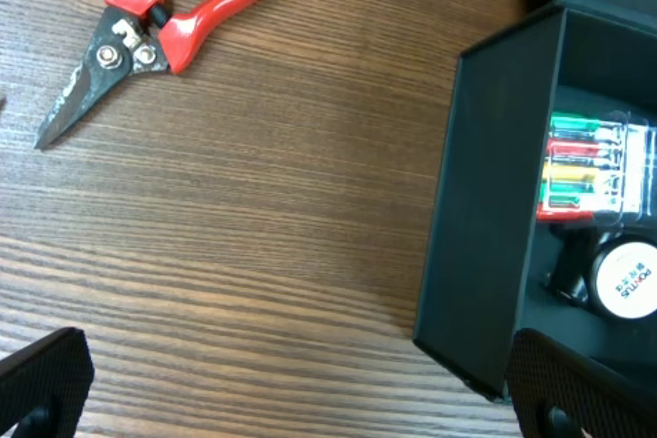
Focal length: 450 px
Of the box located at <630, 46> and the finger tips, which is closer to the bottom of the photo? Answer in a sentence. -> The finger tips are closer to the bottom edge than the box located at <630, 46>.
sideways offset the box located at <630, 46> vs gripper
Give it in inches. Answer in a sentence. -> The lateral offset of the box located at <630, 46> from the gripper fingertips is 6.5 inches to the right.
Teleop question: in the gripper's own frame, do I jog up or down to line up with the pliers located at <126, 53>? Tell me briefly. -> Shift up.
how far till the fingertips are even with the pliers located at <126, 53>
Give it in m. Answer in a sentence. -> In the gripper's forward direction, the gap from the tips to the pliers located at <126, 53> measures 0.162 metres.
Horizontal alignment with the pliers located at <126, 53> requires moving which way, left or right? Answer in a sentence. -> In this image, the pliers located at <126, 53> sits on the gripper's left.
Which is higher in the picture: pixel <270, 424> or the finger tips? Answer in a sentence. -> In the picture, the finger tips appear higher than pixel <270, 424>.
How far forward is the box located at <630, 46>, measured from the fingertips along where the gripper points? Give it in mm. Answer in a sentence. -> The axial distance from the jaws to the box located at <630, 46> is 161 millimetres.
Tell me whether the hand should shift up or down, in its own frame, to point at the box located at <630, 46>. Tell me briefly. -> The gripper should go up.
